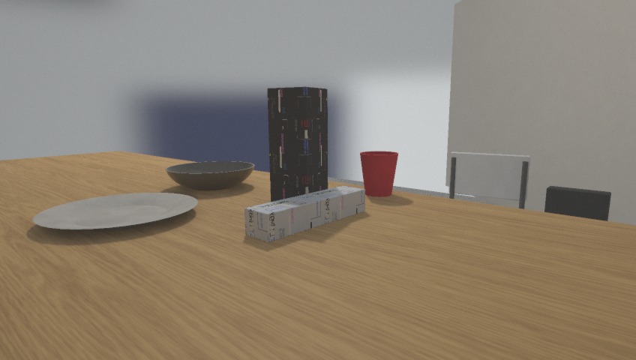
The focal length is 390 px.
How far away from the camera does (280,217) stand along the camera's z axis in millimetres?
484

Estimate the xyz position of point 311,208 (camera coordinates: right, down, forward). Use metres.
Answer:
(-0.009, 0.038, 0.523)

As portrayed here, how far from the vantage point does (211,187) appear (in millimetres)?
762

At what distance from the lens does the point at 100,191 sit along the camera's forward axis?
789mm

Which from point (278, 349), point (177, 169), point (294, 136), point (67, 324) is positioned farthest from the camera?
point (177, 169)

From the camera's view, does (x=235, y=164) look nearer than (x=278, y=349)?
No

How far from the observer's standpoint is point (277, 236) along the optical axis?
483 millimetres

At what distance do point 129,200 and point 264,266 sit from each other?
1.237ft

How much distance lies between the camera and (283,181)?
64.4cm

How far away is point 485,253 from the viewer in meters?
0.432

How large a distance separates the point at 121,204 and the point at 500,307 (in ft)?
1.920

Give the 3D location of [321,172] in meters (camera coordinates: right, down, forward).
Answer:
(0.006, -0.013, 0.666)

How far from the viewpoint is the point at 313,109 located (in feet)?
2.046

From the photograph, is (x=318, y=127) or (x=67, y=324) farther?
(x=318, y=127)

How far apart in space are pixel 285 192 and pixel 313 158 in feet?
0.241

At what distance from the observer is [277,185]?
2.140ft

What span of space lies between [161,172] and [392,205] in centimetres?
66.7

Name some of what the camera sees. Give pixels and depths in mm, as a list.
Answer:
- box (298, 141): 619 mm
- bowl (212, 178): 741 mm
- cup (379, 172): 702 mm
- plate (115, 211): 611 mm
